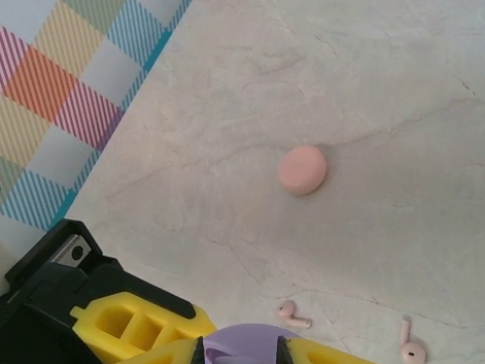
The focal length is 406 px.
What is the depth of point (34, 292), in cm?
13.8
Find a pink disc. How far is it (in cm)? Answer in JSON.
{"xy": [303, 170], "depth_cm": 38.0}
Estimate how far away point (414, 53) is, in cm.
37.8
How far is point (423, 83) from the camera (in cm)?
35.9
